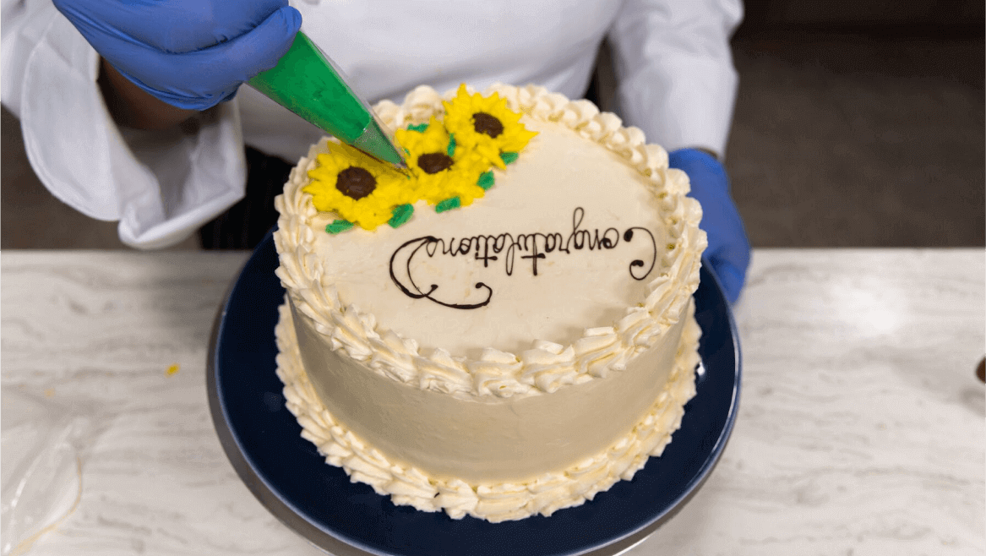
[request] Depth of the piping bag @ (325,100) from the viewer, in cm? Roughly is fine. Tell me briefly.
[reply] The piping bag @ (325,100) appears at a camera distance of 49 cm.
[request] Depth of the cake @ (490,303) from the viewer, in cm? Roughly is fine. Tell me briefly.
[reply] The cake @ (490,303) appears at a camera distance of 51 cm.
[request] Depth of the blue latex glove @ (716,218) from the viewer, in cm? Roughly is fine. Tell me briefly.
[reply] The blue latex glove @ (716,218) appears at a camera distance of 66 cm.
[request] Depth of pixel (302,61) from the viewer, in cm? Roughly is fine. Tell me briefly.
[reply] Pixel (302,61) appears at a camera distance of 48 cm.
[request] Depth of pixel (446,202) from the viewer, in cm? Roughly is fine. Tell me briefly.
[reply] Pixel (446,202) appears at a camera distance of 54 cm.
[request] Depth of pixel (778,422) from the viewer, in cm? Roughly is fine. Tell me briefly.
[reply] Pixel (778,422) appears at a camera distance of 61 cm.
